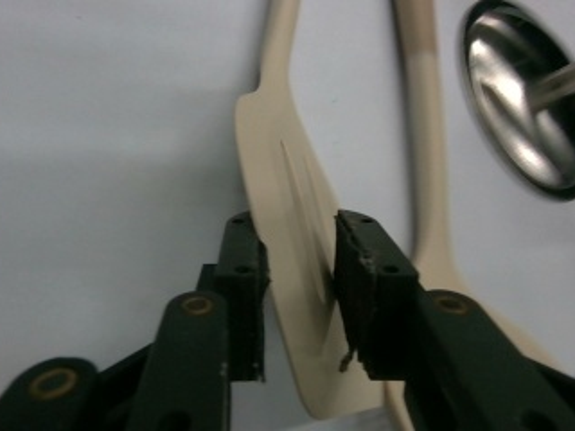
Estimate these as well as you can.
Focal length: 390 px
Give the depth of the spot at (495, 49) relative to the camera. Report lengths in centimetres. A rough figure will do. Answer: It's 25 centimetres away.
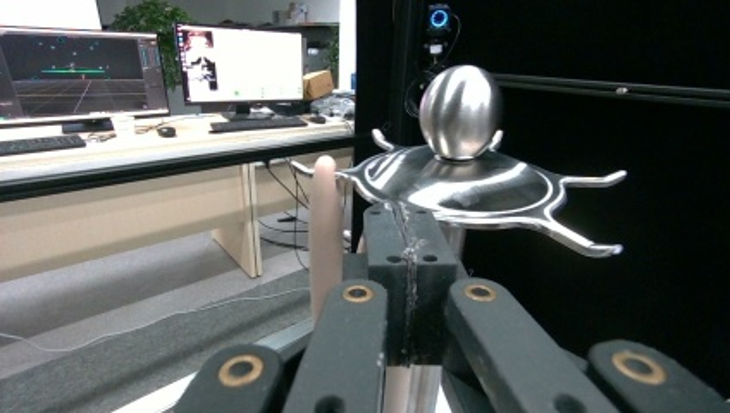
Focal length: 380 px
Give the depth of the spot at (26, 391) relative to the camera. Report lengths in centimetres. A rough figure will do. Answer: It's 124 centimetres away.
